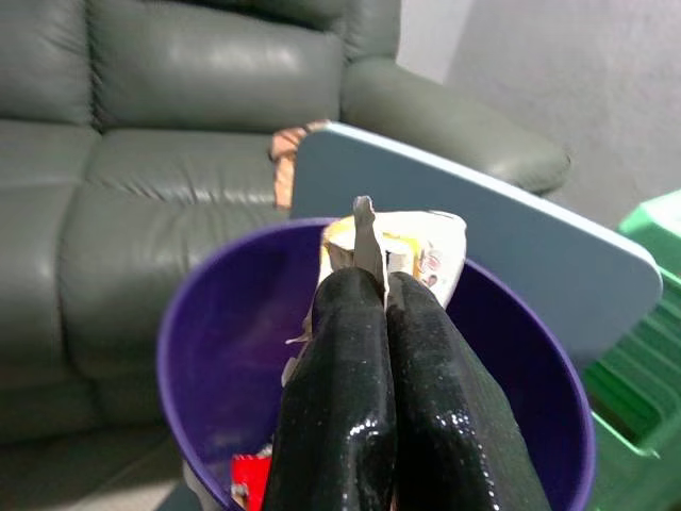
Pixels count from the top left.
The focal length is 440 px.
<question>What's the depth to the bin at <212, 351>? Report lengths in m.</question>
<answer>Around 0.341 m</answer>
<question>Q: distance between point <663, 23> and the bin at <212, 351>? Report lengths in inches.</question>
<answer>Around 42.5 in</answer>
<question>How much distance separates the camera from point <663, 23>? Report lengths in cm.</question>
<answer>Around 87.7 cm</answer>
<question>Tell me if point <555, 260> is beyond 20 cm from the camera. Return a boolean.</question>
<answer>True</answer>
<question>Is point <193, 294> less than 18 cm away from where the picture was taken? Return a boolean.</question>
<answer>False</answer>
